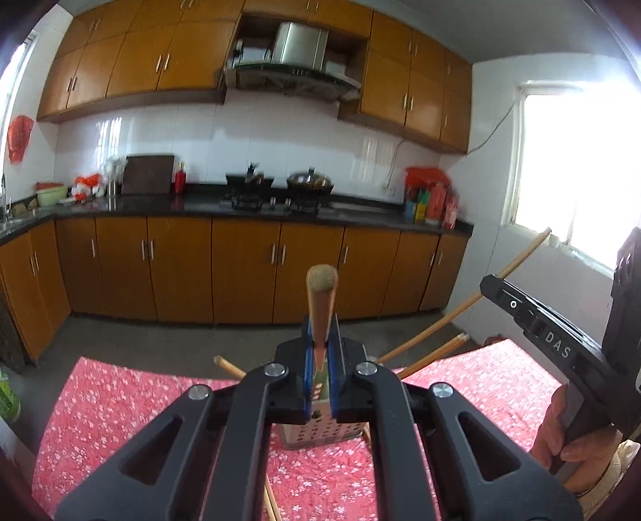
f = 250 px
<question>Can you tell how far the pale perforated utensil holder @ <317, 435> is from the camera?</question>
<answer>~28.8 cm</answer>
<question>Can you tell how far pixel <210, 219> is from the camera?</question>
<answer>~117.8 cm</answer>
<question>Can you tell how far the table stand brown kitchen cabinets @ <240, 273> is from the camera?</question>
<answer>~134.2 cm</answer>
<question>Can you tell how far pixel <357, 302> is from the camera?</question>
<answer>~167.1 cm</answer>
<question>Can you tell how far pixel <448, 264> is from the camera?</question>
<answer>~181.4 cm</answer>
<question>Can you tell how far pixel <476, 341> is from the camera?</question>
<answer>~166.5 cm</answer>
